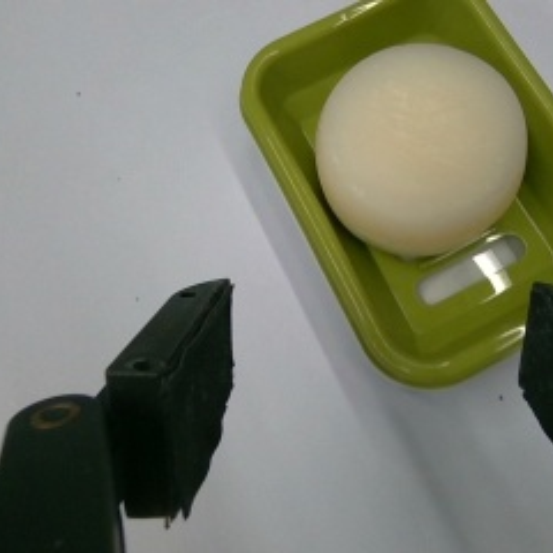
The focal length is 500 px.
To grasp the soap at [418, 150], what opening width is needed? 6.4 centimeters
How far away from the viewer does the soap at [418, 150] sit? 14.7 centimeters
